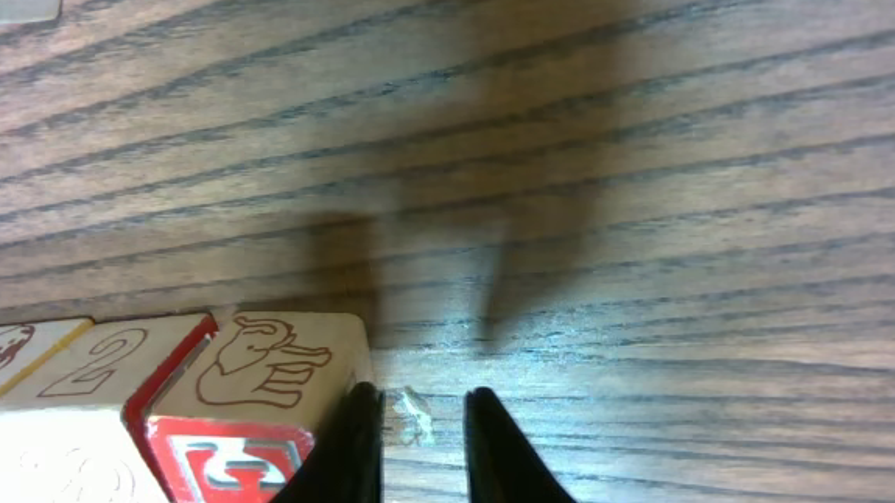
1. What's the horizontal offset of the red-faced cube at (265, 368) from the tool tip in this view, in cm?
3.1 centimetres left.
